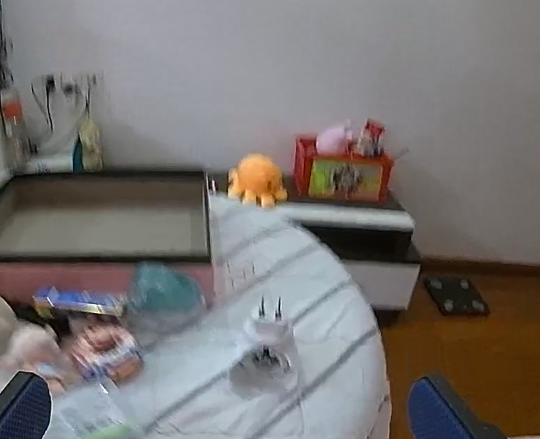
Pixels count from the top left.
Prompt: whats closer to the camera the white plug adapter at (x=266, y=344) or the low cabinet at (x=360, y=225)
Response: The white plug adapter

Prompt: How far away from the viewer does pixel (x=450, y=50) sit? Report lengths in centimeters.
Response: 149.3 cm

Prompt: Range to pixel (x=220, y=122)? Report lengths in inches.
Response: 61.4 in

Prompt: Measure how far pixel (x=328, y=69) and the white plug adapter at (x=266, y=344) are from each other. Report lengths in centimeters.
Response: 137.6 cm

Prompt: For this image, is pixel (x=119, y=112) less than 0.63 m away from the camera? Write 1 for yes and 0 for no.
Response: 0

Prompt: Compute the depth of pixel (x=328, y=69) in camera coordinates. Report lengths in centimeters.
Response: 150.9 cm

